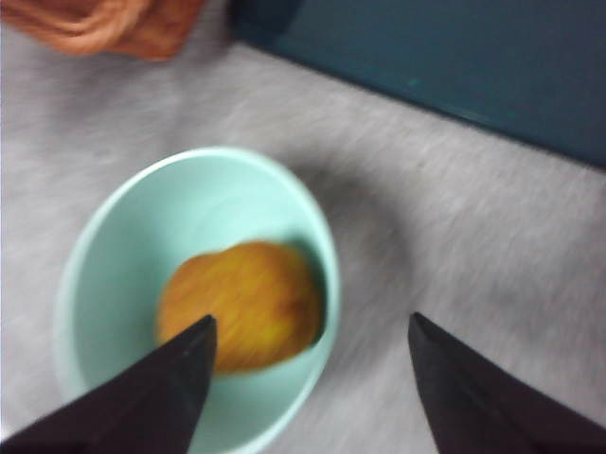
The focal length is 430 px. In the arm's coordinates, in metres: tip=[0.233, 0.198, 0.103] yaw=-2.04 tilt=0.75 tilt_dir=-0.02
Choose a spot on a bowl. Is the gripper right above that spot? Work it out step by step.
Bowl: pixel (206, 199)
Where the gripper would land: (375, 338)
Offset right in the picture ≈ -0.076 m
Offset up in the picture ≈ 0.066 m
Picture right, in the arm's axes = (cos(yaw), sin(yaw)) = (cos(-2.04), sin(-2.04)) = (-0.452, -0.892)
Picture up, in the arm's axes = (-sin(yaw), cos(yaw)) = (0.892, -0.452)
Move = offset right · picture right + offset up · picture up = -0.076 · (-0.452, -0.892) + 0.066 · (0.892, -0.452) = (0.093, 0.038) m
New position = tip + move = (0.233, 0.198) + (0.093, 0.038) = (0.326, 0.236) m
Length of the move = √(0.093² + 0.038²) = 0.100 m
Lined up (within 0.02 m)? 0.100 ≥ 0.02, so no
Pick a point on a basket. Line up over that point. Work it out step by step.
Basket: pixel (146, 28)
Where the gripper would land: (375, 338)
Offset right in the picture ≈ -0.108 m
Offset up in the picture ≈ 0.160 m
Picture right, in the arm's axes = (cos(yaw), sin(yaw)) = (cos(-2.04), sin(-2.04)) = (-0.452, -0.892)
Picture up, in the arm's axes = (-sin(yaw), cos(yaw)) = (0.892, -0.452)
Move = offset right · picture right + offset up · picture up = -0.108 · (-0.452, -0.892) + 0.160 · (0.892, -0.452) = (0.192, 0.024) m
New position = tip + move = (0.233, 0.198) + (0.192, 0.024) = (0.425, 0.222) m
Length of the move = √(0.192² + 0.024²) = 0.193 m
Lined up already (within 0.02 m)? 0.193 ≥ 0.02, so no
